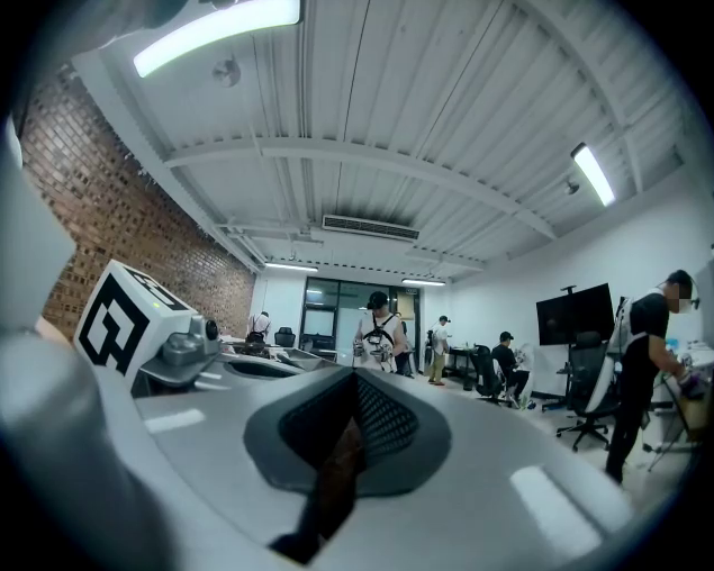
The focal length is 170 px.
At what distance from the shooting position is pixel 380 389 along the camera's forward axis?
0.083 meters

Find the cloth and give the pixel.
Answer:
[332,471]

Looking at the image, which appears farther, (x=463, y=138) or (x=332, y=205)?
(x=332, y=205)

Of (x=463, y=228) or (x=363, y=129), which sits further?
(x=463, y=228)

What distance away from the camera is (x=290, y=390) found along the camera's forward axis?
7.3 centimetres

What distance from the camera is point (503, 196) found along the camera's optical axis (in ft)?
6.493

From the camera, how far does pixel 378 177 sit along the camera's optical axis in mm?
2114

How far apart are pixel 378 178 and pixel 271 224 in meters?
2.218

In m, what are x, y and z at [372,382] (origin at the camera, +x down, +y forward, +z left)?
(0.055, 0.090, -0.009)

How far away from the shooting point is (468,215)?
102.96 inches

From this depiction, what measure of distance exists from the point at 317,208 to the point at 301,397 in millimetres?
3102

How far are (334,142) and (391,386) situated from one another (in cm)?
229.8

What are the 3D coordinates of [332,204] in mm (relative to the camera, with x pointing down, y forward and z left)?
(-1364, 2654, 414)

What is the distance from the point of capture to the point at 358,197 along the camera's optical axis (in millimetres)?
2496

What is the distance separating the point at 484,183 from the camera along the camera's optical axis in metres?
1.910

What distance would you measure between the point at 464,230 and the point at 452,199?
0.972 m

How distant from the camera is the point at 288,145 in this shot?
1506 mm
